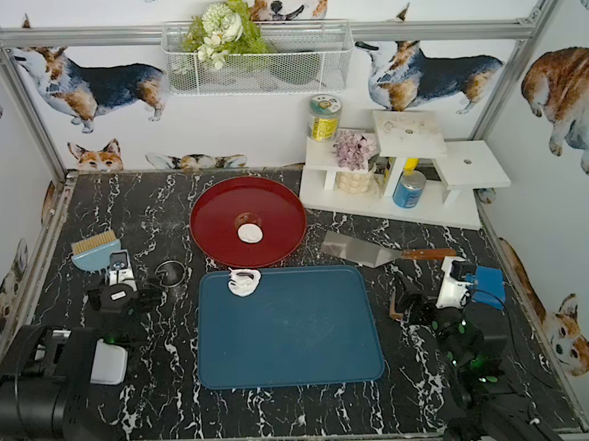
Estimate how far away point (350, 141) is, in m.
0.978
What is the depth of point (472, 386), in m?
0.634
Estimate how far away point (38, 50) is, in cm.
98.0
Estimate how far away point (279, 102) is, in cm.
110.1
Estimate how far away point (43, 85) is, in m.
1.054
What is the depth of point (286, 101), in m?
1.100
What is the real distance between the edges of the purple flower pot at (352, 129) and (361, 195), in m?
0.233
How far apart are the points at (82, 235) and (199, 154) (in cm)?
39.2
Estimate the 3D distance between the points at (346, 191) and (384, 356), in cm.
44.6
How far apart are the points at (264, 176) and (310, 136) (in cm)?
20.0
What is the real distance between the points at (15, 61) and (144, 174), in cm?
42.5
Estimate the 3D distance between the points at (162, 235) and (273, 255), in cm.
29.6
